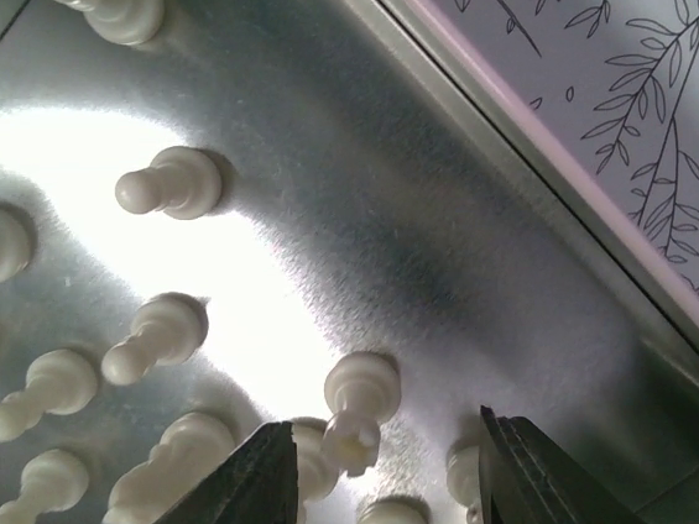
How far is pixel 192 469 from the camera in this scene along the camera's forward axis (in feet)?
0.417

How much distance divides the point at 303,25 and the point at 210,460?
10.1cm

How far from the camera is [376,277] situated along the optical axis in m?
0.121

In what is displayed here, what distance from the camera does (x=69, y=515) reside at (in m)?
0.153

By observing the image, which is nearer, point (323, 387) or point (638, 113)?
point (638, 113)

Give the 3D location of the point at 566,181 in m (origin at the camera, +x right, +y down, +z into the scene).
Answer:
(0.048, -0.018, 0.113)

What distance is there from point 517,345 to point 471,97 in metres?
0.057

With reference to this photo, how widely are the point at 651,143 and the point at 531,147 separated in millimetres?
26

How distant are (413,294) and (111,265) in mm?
71

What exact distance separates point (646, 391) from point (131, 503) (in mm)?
119

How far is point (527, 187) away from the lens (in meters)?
0.113

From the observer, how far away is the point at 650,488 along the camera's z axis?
125 millimetres

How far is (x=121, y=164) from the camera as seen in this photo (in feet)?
0.401

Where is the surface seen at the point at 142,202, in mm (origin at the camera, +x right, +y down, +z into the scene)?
(-38, -11, 100)

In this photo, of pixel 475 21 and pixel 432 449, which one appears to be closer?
pixel 475 21

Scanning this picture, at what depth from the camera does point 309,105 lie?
0.113m

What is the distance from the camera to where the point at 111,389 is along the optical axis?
13.7 centimetres

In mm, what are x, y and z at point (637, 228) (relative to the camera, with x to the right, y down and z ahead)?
(65, -8, 114)

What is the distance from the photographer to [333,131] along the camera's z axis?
0.114 metres

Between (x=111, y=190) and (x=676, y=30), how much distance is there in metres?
0.126
